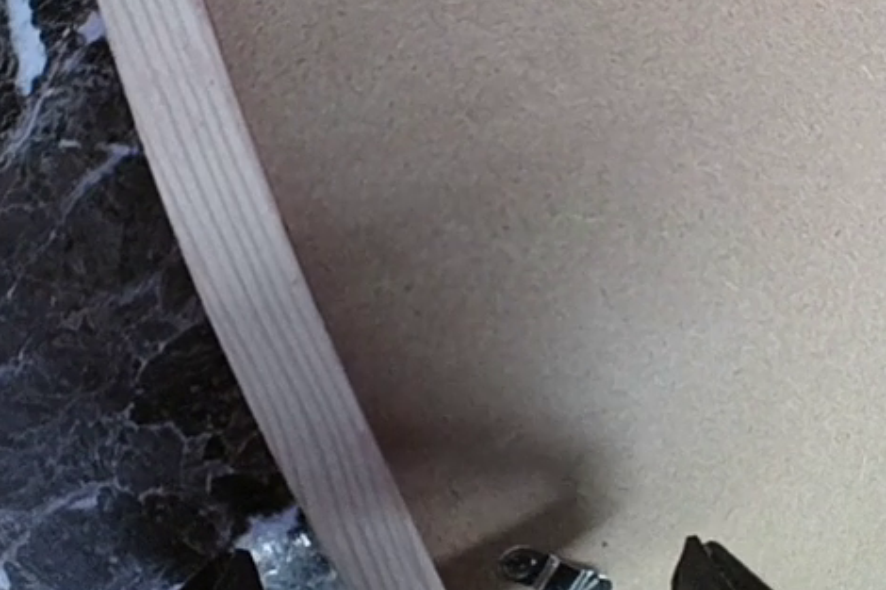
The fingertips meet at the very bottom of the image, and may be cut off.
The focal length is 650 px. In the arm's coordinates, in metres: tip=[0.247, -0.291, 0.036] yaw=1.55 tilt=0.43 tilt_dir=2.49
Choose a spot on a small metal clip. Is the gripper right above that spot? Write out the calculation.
Small metal clip: at (566, 581)
Where the gripper would land: (448, 545)
Gap right in the image ~ 0.022 m
Gap up in the image ~ -0.013 m
Image right, in the arm's axes = (cos(yaw), sin(yaw)) = (cos(1.55), sin(1.55)) = (0.021, 1.000)
Image up, in the arm's axes = (-sin(yaw), cos(yaw)) = (-1.000, 0.021)
Move = gap right * image right + gap up * image up = 0.022 * (0.021, 1.000) + (-0.013) * (-1.000, 0.021) = (0.013, 0.022) m
New position = tip + move = (0.247, -0.291) + (0.013, 0.022) = (0.260, -0.269) m
Length of the move = sqrt(0.013**2 + 0.022**2) = 0.026 m
Lined up (within 0.02 m)? 0.026 >= 0.02, so no
